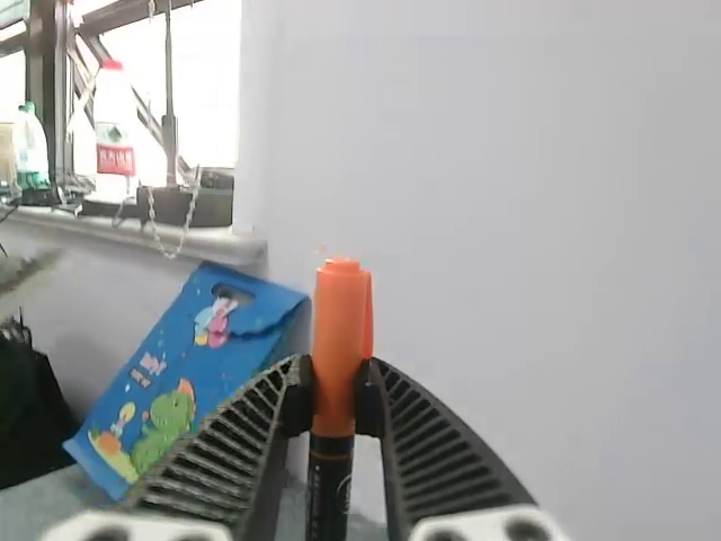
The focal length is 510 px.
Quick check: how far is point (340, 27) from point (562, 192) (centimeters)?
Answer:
28.6cm or so.
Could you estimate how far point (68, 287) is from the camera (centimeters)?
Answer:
Approximately 89.0cm.
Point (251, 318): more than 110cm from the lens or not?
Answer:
nope
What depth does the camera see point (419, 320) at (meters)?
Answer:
Roughly 0.471m from the viewpoint.
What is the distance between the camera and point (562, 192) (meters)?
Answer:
Estimated at 0.388m.
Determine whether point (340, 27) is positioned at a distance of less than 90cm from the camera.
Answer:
yep
